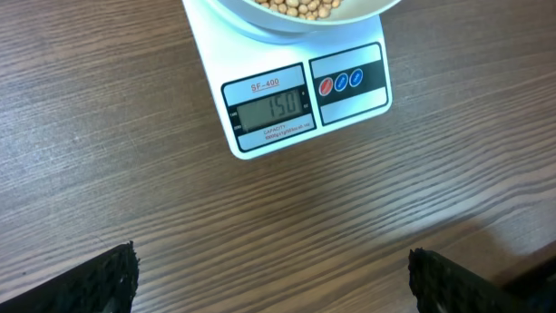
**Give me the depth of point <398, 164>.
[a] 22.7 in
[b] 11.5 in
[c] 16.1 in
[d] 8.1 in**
b

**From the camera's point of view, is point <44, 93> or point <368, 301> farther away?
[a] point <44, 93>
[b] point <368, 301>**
b

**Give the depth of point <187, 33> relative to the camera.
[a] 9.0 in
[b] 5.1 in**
a

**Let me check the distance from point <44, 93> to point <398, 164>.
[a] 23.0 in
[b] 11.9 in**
b

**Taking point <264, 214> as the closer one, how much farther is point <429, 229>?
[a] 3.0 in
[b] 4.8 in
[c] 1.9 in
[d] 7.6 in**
c

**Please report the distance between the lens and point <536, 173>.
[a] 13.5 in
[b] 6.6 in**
a

